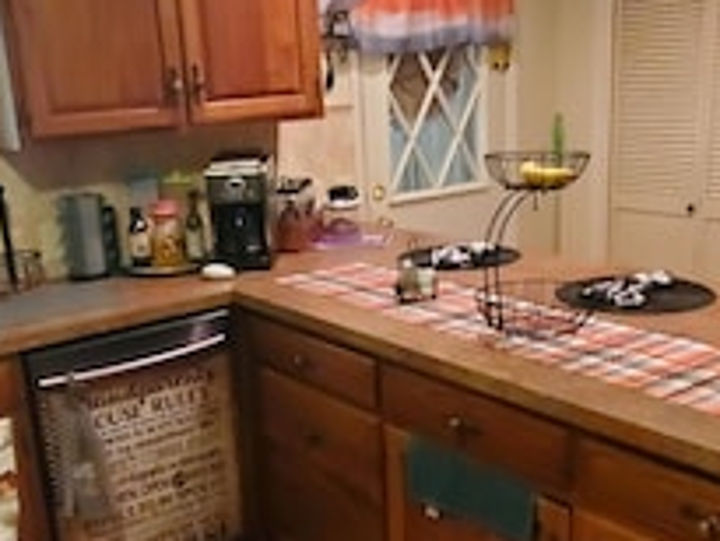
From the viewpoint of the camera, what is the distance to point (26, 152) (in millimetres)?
2556

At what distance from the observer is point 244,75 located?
8.62 ft

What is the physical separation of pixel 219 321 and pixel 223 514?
1.89 ft

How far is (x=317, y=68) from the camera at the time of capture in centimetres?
277

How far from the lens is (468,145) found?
3739 mm

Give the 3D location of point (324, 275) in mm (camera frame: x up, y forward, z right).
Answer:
(-20, 2456, -107)

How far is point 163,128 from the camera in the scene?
8.27 ft

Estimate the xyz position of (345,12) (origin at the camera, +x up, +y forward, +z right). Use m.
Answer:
(0.91, 3.14, -0.06)

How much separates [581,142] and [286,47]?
5.72 ft

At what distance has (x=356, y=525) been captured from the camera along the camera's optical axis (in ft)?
7.09

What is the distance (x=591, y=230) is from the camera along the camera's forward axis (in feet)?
13.0

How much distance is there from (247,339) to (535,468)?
3.41 feet

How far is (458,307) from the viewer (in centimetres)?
203

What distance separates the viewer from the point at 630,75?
3695 mm

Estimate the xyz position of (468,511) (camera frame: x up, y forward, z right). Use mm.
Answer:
(-490, 1751, 215)

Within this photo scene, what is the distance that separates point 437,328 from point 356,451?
1.33 feet

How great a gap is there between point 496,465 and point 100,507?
1109 millimetres

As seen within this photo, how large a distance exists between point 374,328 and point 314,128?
1421 millimetres
